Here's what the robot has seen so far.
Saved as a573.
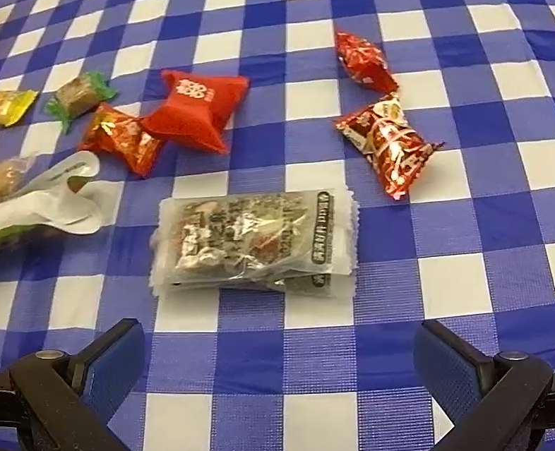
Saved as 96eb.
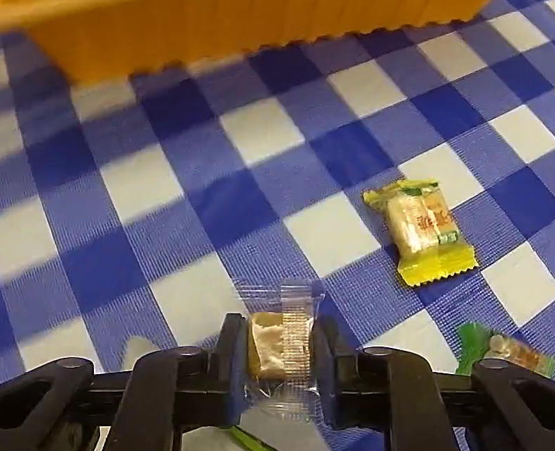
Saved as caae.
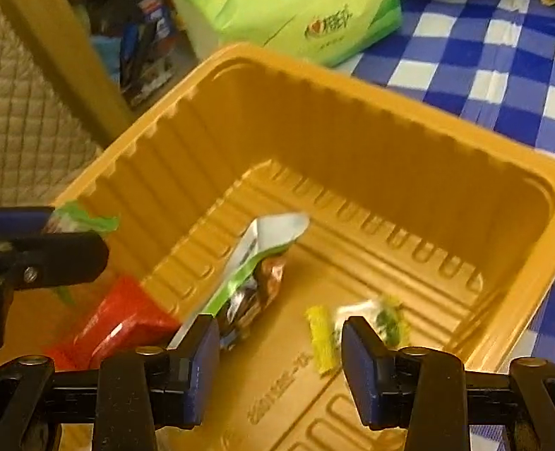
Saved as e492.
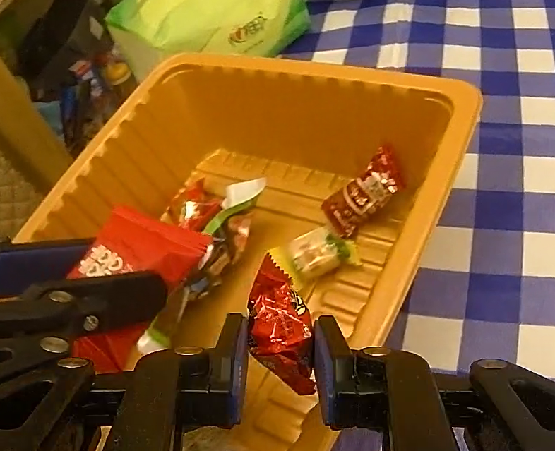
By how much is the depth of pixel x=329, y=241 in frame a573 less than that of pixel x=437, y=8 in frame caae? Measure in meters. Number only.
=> 0.163
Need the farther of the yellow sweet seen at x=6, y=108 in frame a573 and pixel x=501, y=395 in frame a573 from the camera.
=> yellow sweet seen at x=6, y=108 in frame a573
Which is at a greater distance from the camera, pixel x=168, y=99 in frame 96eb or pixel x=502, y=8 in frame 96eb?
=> pixel x=502, y=8 in frame 96eb
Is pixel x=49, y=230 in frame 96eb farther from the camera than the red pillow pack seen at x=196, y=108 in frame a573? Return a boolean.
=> false
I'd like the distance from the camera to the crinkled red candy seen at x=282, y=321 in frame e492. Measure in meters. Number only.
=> 0.141
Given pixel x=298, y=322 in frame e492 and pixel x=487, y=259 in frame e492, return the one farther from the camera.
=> pixel x=487, y=259 in frame e492
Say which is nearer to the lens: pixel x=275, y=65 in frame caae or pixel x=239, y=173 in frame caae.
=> pixel x=275, y=65 in frame caae
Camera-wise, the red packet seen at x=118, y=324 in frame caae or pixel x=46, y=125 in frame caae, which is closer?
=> red packet seen at x=118, y=324 in frame caae
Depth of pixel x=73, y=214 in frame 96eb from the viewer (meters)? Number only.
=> 0.192
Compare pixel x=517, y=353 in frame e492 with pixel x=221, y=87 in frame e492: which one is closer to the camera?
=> pixel x=517, y=353 in frame e492
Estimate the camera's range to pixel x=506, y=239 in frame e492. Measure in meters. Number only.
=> 0.263
